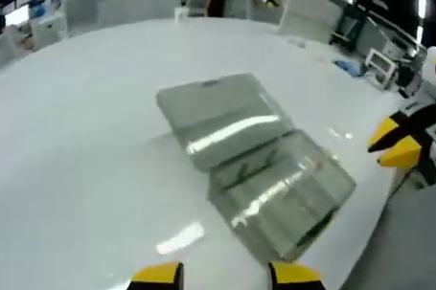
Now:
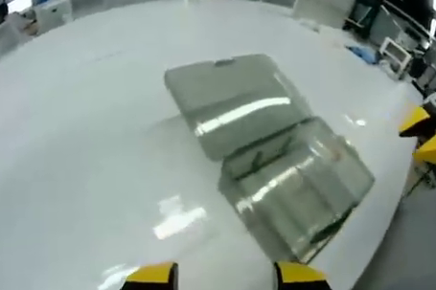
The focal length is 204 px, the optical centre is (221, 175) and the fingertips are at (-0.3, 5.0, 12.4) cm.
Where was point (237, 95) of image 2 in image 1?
[224, 113]
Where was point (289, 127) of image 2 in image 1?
[272, 140]
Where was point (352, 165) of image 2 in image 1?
[333, 172]
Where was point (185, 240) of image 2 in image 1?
[176, 247]
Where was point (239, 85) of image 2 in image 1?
[226, 104]
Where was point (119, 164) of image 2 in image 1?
[114, 179]
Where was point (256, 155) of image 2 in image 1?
[241, 167]
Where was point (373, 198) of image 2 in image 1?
[355, 201]
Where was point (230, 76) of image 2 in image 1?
[218, 95]
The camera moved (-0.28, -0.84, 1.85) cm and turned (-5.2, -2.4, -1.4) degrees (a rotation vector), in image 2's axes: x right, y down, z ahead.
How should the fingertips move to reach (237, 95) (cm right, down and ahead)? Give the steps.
Same point in image 1: (224, 113)
Lens distortion: small
Without the rotation = (224, 113) rotated by (5.2, 2.4, 1.4) degrees = (235, 92)
Shift in y = 92 - 95 = -3 px, too small to triangulate
Depth by eye ≈ 22.9 cm
Right of the camera ≈ 1.9 cm
Down from the camera ≈ -9.6 cm
From the fingertips = (right, down, depth) - fingertips = (1.9, -9.6, 22.9) - (-0.3, 5.0, 12.4) = (2.2, -14.6, 10.5) cm
Between the fingers? no
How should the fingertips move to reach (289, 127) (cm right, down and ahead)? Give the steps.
Same point in image 1: (272, 140)
Lens distortion: small
Without the rotation = (272, 140) rotated by (5.2, 2.4, 1.4) degrees = (283, 121)
Shift in x = 283 - 289 = -6 px, too small to triangulate
Depth by eye ≈ 22.1 cm
Right of the camera ≈ 7.9 cm
Down from the camera ≈ -5.5 cm
From the fingertips = (right, down, depth) - fingertips = (7.9, -5.5, 22.1) - (-0.3, 5.0, 12.4) = (8.2, -10.5, 9.7) cm
Between the fingers? no
